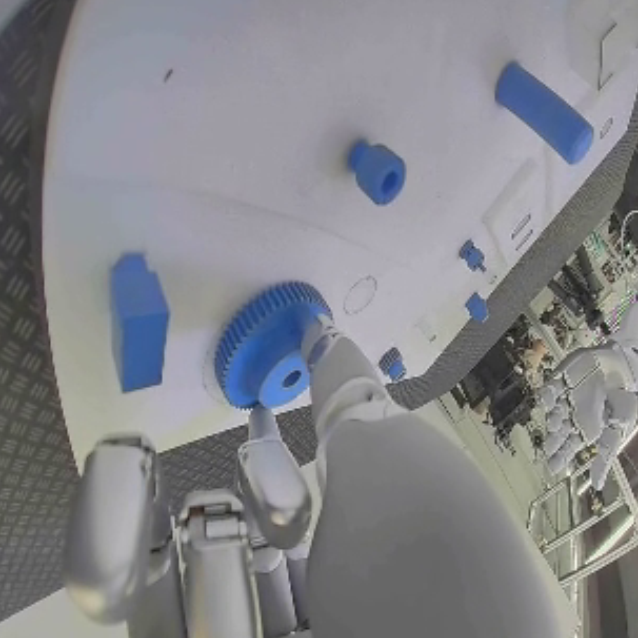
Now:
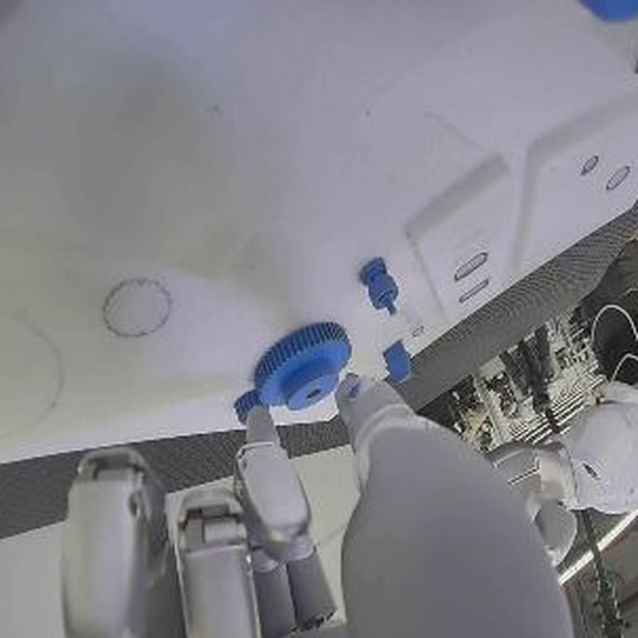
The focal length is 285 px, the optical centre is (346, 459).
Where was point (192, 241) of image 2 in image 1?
[392, 250]
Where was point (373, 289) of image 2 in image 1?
[470, 260]
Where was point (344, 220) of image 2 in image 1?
[455, 224]
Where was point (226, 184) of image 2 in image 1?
[412, 219]
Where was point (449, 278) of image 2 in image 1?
[508, 238]
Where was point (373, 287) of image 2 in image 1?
[470, 258]
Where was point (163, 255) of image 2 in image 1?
[378, 260]
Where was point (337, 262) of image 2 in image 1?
[443, 251]
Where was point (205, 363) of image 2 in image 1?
[374, 329]
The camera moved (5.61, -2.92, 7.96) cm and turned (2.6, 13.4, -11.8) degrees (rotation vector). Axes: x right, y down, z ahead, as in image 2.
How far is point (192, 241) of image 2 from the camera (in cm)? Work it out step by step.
Same point in image 1: (392, 250)
Lens distortion: too large to triangulate
Depth by eye ~ 7.0 cm
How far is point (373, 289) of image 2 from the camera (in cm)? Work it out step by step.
Same point in image 1: (470, 260)
Lens distortion: too large to triangulate
Depth by eye ~ 12.6 cm
